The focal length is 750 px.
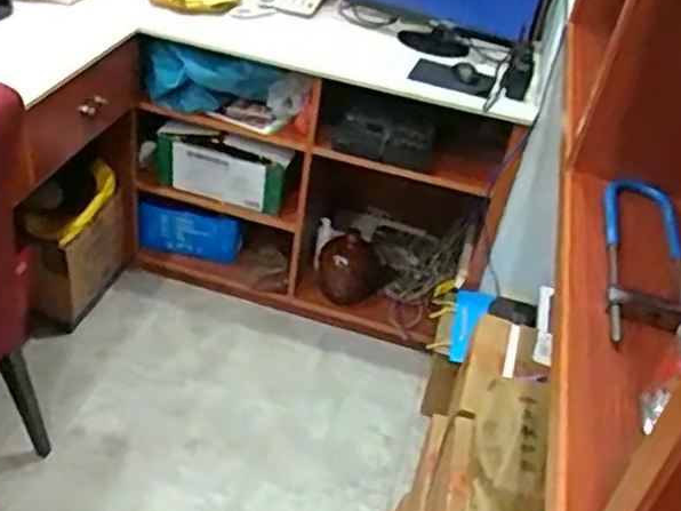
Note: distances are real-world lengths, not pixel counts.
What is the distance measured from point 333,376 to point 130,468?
0.599 metres

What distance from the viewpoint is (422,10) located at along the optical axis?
194.8 centimetres

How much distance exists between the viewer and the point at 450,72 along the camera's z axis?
1809mm

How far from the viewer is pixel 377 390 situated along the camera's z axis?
6.834 feet

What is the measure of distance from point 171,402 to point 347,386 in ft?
1.580

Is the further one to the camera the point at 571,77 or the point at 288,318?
the point at 288,318

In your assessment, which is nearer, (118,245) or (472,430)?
(472,430)

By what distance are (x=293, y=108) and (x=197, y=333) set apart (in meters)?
0.709

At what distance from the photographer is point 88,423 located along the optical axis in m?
1.863

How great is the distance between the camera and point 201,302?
7.362ft

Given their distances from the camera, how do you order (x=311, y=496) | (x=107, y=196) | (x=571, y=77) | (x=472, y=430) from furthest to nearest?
1. (x=107, y=196)
2. (x=311, y=496)
3. (x=571, y=77)
4. (x=472, y=430)

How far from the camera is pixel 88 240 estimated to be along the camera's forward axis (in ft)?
6.520

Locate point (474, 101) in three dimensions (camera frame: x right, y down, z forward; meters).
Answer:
(0.313, -0.360, 1.740)

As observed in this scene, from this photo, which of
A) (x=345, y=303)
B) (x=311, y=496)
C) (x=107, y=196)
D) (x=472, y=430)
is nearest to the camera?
(x=472, y=430)

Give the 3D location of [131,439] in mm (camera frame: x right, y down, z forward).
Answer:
(-506, 446, 1819)

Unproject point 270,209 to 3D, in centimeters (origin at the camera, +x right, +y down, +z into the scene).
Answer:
(-19.6, -12.7, 207.2)

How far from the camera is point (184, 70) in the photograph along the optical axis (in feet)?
6.097

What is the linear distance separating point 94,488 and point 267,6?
130.6 cm

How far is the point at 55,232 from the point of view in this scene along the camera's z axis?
1.933m

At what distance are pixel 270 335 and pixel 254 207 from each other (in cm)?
37.5

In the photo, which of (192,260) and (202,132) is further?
(192,260)

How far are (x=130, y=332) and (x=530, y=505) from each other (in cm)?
141.5

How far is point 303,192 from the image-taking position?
204.7cm
